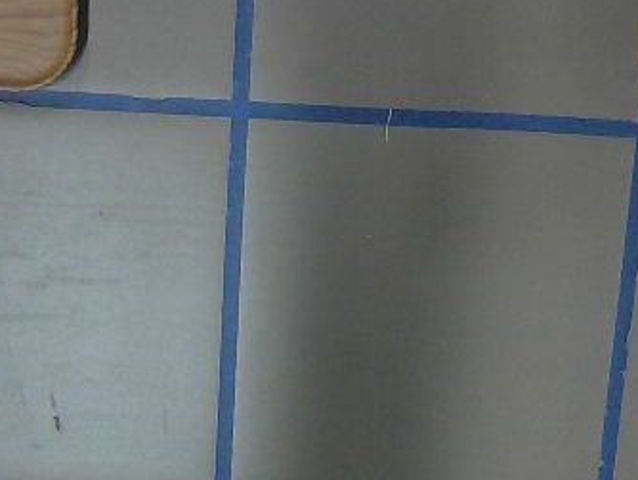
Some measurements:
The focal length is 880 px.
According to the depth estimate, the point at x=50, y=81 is 498 millimeters from the camera.
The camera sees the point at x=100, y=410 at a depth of 534 millimeters.
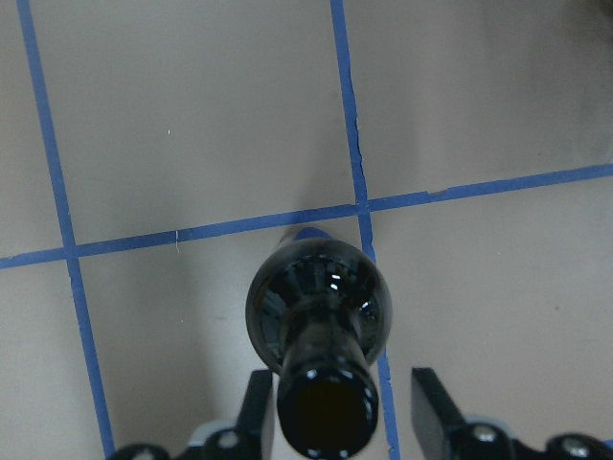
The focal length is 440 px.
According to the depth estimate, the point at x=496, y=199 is 364 millimeters from the camera.
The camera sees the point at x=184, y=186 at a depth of 358 millimeters.
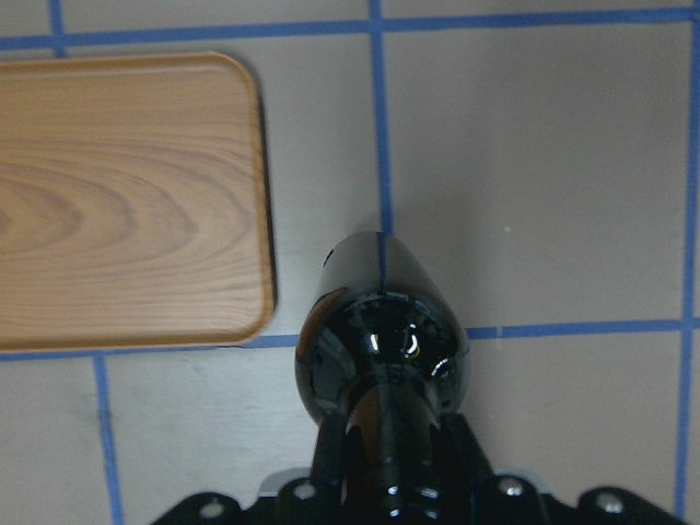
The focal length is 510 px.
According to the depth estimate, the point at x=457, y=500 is 126 millimeters from the camera.
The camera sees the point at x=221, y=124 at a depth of 392 millimeters.
